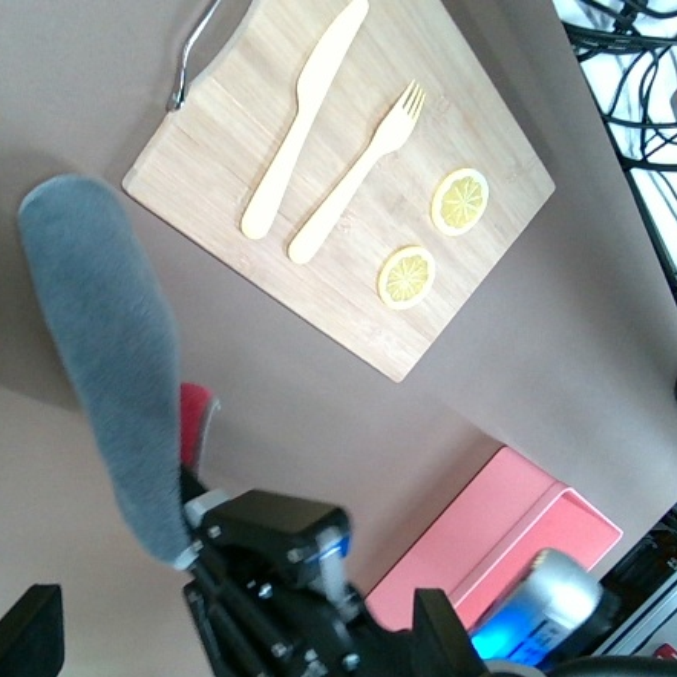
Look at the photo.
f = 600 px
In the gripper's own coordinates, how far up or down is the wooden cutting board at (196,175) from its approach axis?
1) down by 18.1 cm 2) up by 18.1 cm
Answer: 2)
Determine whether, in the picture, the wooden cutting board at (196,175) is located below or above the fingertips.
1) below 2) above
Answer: 2)
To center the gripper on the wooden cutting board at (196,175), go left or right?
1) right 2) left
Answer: 2)
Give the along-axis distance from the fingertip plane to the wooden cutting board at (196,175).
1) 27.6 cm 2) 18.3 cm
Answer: 1)
